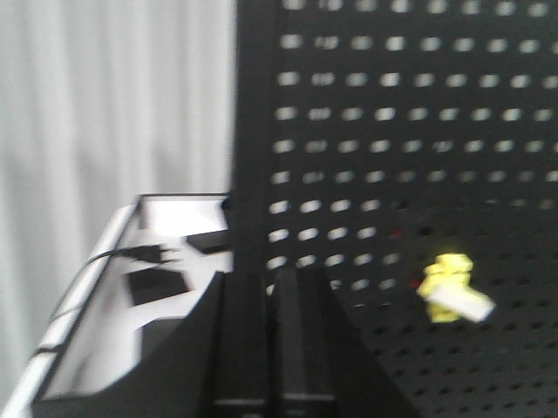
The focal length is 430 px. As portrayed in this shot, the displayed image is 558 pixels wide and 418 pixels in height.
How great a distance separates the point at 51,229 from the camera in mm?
990

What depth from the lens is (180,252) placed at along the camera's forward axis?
55.8cm

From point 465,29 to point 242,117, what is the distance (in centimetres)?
11.2

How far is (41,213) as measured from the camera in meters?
0.974

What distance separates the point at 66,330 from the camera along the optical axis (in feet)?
1.193

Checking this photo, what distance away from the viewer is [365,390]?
70 millimetres

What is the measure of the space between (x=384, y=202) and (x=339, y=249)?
1.36 inches

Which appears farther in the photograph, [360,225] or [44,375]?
[44,375]

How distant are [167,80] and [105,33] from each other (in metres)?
0.148

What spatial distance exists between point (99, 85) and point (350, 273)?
32.05 inches

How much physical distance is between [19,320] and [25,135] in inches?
17.61

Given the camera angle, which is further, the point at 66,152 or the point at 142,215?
the point at 66,152

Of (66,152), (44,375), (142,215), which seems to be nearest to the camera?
(44,375)

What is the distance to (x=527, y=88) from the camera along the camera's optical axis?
0.698ft

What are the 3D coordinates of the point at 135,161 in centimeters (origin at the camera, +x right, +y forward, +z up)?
(-29.8, 95.2, 6.3)

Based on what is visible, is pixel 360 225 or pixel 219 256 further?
pixel 219 256

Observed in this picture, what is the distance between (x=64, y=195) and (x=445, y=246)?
3.006ft

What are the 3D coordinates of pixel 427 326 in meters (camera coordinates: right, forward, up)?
(0.093, 0.253, -0.081)

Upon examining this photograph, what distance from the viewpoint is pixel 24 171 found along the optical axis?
3.074ft

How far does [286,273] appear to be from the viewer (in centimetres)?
10.7

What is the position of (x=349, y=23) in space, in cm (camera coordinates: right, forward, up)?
(3.6, 19.6, 7.6)

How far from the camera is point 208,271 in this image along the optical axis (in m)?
0.523

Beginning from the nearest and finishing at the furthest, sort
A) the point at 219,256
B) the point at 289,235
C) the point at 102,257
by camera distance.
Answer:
the point at 289,235, the point at 102,257, the point at 219,256
